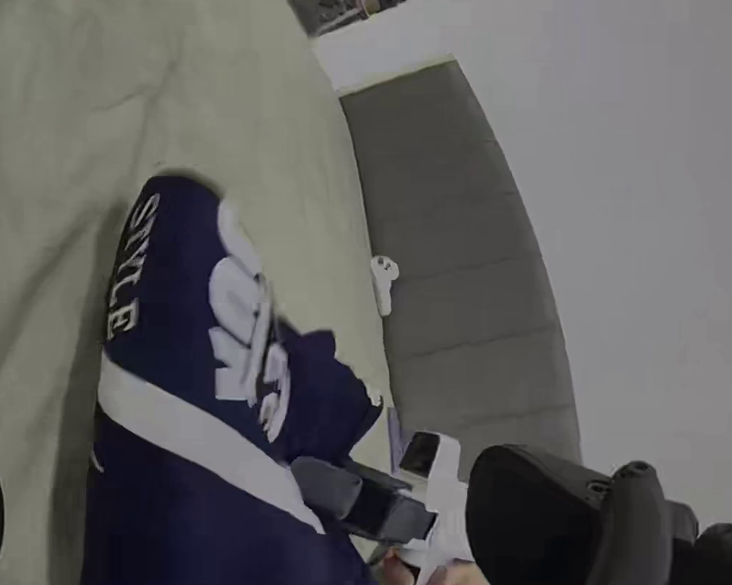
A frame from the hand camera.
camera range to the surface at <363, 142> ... 1068 millimetres
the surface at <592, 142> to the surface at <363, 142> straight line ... 644 millimetres
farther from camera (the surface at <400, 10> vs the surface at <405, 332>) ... the surface at <400, 10>
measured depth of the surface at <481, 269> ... 902 millimetres
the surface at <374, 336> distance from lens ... 777 millimetres
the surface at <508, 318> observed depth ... 861 millimetres
